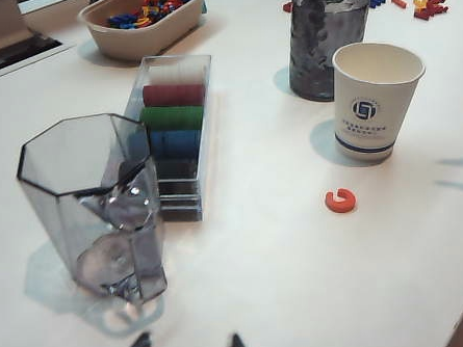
### From where this photo was taken, how far away is the paper cup near 364,115, in m?
0.390 meters

### Test: the paper cup near 364,115 width greater than 0.034 meters?
yes

### What length does the paper cup near 364,115 have, in m?
0.102 meters

